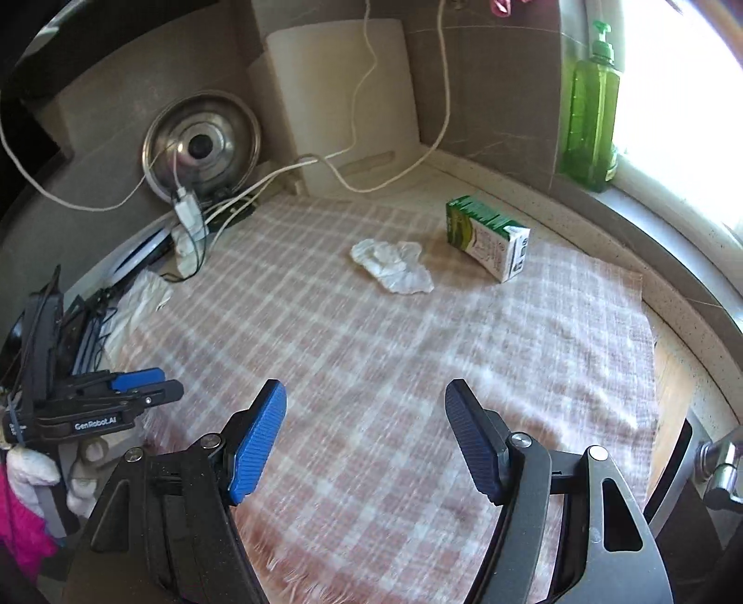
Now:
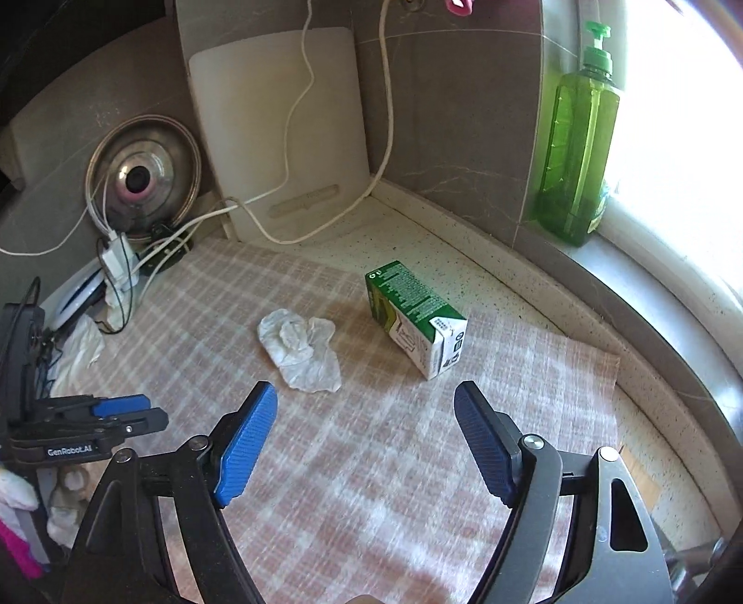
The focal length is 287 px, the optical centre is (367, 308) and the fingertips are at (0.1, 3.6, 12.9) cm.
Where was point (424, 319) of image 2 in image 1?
[499, 227]
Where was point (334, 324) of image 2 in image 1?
[420, 245]
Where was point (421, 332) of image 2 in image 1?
[499, 235]
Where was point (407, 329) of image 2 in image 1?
[482, 243]
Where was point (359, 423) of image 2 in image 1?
[455, 312]
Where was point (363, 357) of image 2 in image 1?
[447, 268]
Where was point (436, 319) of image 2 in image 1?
[508, 227]
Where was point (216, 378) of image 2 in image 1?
[315, 294]
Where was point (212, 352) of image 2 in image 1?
[306, 276]
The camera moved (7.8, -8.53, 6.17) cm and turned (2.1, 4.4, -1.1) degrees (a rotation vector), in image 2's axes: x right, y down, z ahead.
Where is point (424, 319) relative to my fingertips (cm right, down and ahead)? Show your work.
Same point in image 1: (499, 227)
Lens distortion: too large to triangulate
Depth by eye ≈ 23.5 cm
Right of the camera = (x - centre x) * depth / focal length = (424 - 367) * 23.5 / 287 = 4.7 cm
Down from the camera = (y - centre y) * depth / focal length = (319 - 308) * 23.5 / 287 = 0.9 cm
Offset = (right, down, depth) - fingertips = (4.7, 0.9, 23.5) - (0.1, 3.6, 12.9) = (4.6, -2.7, 10.6) cm
Between the fingers? no
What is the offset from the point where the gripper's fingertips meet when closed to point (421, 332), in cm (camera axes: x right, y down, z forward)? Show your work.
Same point in image 1: (499, 235)
Lens distortion: too large to triangulate
Depth by eye ≈ 22.9 cm
Right of the camera = (x - centre x) * depth / focal length = (421 - 367) * 22.9 / 287 = 4.3 cm
Down from the camera = (y - centre y) * depth / focal length = (332 - 308) * 22.9 / 287 = 1.9 cm
Offset = (right, down, depth) - fingertips = (4.3, 1.9, 22.9) - (0.1, 3.6, 12.9) = (4.2, -1.7, 10.0) cm
Between the fingers? no
